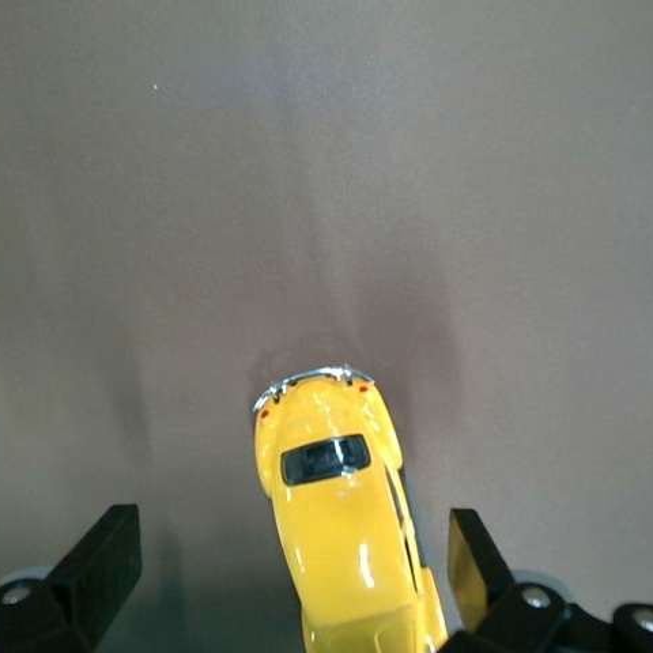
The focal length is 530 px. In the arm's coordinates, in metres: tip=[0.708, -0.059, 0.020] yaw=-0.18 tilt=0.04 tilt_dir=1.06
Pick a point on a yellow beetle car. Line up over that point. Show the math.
Yellow beetle car: at (328, 459)
Where the gripper would land: (299, 520)
Offset right in the image ≈ 0.009 m
Offset up in the image ≈ 0.021 m
Image right, in the arm's axes = (cos(yaw), sin(yaw)) = (cos(-0.18), sin(-0.18)) = (0.984, -0.179)
Image up, in the arm's axes = (-sin(yaw), cos(yaw)) = (0.179, 0.984)
Move = offset right × image right + offset up × image up = 0.009 × (0.984, -0.179) + 0.021 × (0.179, 0.984) = (0.013, 0.019) m
New position = tip + move = (0.708, -0.059) + (0.013, 0.019) = (0.721, -0.040) m
Length of the move = √(0.013² + 0.019²) = 0.023 m
Lined up before moving (within 0.02 m)? 0.023 ≥ 0.02, so no
